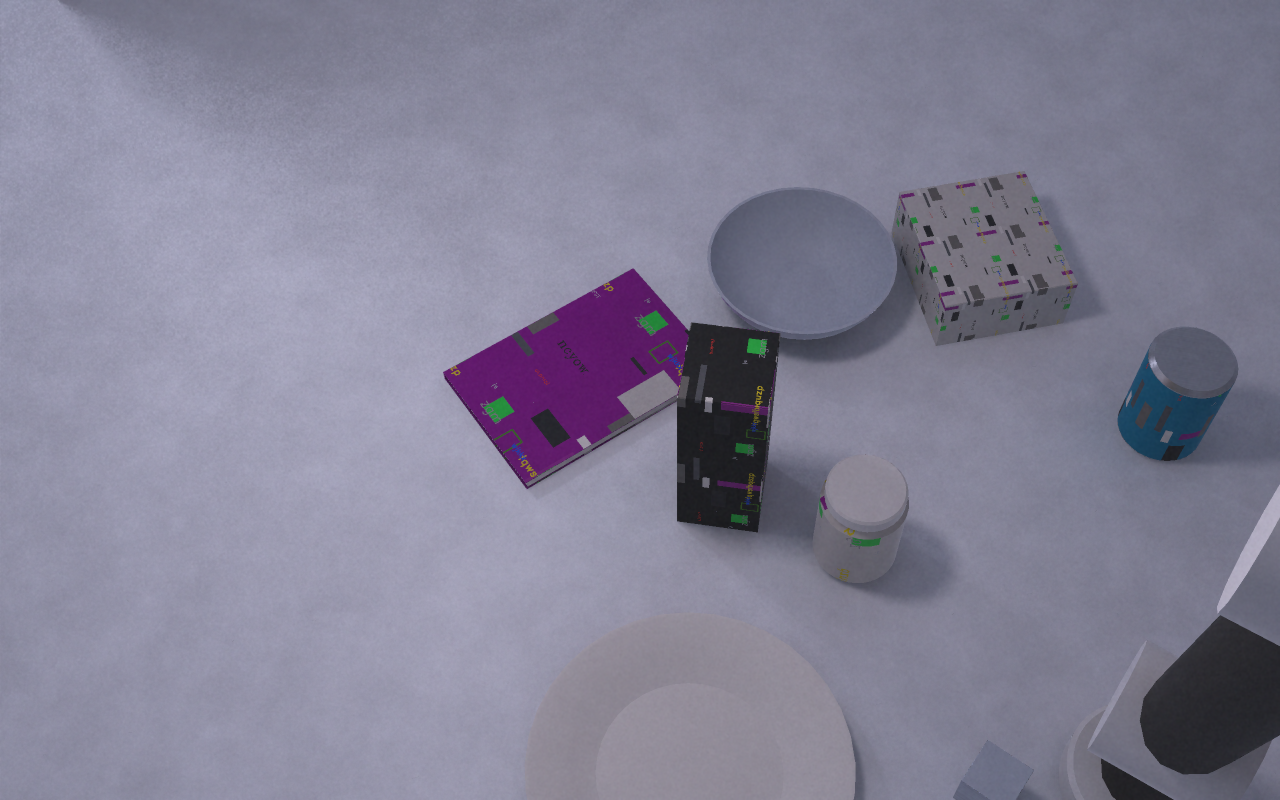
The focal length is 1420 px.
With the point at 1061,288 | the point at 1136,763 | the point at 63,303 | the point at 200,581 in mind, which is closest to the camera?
the point at 1136,763

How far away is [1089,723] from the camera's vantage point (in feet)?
3.60

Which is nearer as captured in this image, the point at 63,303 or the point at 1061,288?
the point at 1061,288

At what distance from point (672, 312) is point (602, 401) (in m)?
0.12

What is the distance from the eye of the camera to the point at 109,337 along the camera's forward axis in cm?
137.2

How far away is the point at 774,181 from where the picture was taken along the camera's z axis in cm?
146.5

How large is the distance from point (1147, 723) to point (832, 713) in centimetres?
25.8

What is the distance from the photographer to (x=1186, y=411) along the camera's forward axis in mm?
1197

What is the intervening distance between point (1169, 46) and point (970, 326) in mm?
483

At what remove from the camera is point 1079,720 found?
1137mm

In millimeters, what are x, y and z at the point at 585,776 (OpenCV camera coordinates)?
(-43, 296, 1114)

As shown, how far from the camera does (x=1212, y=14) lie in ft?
5.21

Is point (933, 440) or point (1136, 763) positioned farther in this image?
point (933, 440)

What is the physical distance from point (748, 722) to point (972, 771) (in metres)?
0.18

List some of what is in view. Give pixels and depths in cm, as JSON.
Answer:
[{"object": "block", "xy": [993, 776], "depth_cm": 107.2}, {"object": "bowl", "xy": [802, 262], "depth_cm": 139.9}]

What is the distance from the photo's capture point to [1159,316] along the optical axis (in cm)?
135.8

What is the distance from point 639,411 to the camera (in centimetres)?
129.7

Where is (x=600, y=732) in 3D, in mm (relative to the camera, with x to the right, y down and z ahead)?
(-32, 266, 1135)
